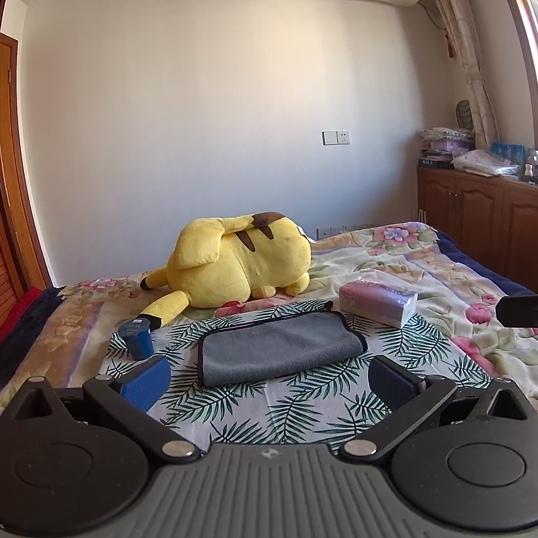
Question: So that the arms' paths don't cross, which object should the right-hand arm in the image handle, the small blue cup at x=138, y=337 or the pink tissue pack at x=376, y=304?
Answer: the pink tissue pack

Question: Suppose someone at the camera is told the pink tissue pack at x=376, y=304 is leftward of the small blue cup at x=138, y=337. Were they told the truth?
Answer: no

